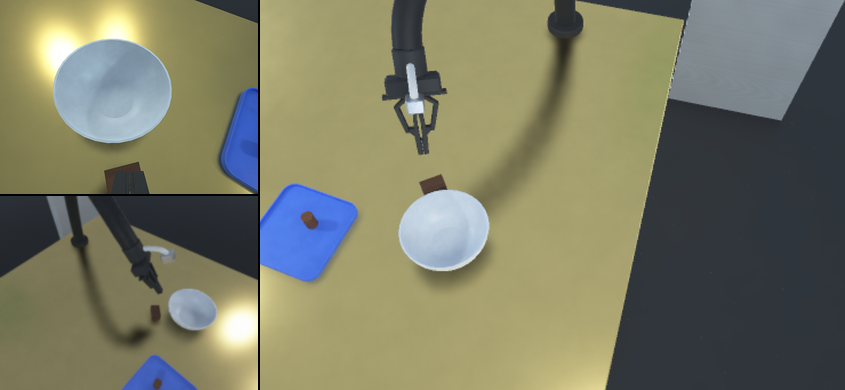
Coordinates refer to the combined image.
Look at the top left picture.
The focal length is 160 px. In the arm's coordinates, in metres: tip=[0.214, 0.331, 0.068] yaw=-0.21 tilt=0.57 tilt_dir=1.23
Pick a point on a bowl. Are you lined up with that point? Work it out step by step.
Bowl: at (112, 90)
Where the gripper would land: (122, 177)
Error right in the picture ≈ -0.016 m
Error up in the picture ≈ 0.143 m
Picture right, in the arm's axes = (cos(yaw), sin(yaw)) = (cos(-0.21), sin(-0.21)) = (0.978, -0.208)
Picture up, in the arm's axes = (-sin(yaw), cos(yaw)) = (0.208, 0.978)
Move = error right × picture right + error up × picture up = -0.016 × (0.978, -0.208) + 0.143 × (0.208, 0.978) = (0.014, 0.143) m
Goal = tip + move = (0.214, 0.331) + (0.014, 0.143) = (0.228, 0.474) m
Length of the move = √(0.014² + 0.143²) = 0.144 m
Lined up (within 0.02 m)? 0.144 ≥ 0.02, so no
